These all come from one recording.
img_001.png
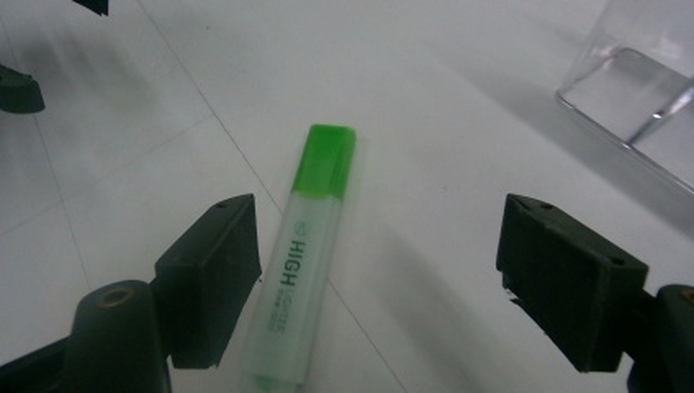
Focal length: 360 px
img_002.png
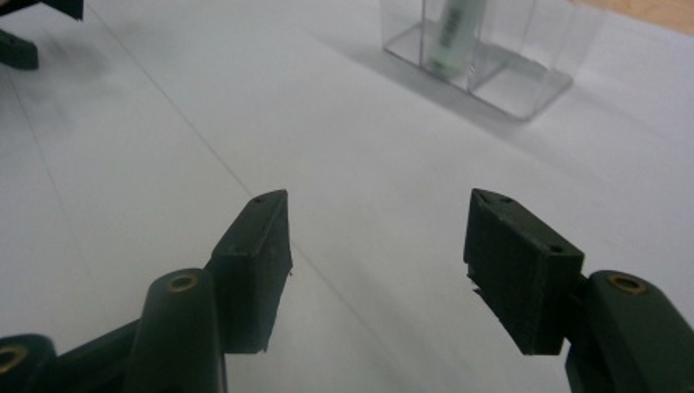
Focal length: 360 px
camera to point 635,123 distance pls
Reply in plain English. Point 635,123 sits 8.2 inches from the camera.
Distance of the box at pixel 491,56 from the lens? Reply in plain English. Seen from the camera, the box at pixel 491,56 lies at a depth of 9.0 inches.
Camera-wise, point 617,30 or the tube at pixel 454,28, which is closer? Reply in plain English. Point 617,30 and the tube at pixel 454,28 differ in depth, and the closer of them is the tube at pixel 454,28.
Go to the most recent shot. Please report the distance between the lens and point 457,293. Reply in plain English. The distance between the lens and point 457,293 is 6.4 inches.
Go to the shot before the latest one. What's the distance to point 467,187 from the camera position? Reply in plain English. The camera sees point 467,187 at a depth of 6.6 inches.
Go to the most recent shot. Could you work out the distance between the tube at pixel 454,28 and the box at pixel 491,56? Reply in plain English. Measured point to point, the tube at pixel 454,28 and the box at pixel 491,56 are 1.2 inches apart.
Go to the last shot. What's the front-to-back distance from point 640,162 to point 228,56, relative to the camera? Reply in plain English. The range offset of point 228,56 beyond point 640,162 is 4.3 inches.
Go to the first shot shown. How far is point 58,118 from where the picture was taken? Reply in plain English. The photo places point 58,118 at a depth of 8.5 inches.
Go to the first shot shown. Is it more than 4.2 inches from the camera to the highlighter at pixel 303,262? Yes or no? yes
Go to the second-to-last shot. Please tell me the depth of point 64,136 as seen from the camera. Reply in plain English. The camera is separated from point 64,136 by 8.2 inches.
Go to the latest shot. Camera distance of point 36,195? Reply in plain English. Point 36,195 lies at roughly 9.0 inches from the camera.
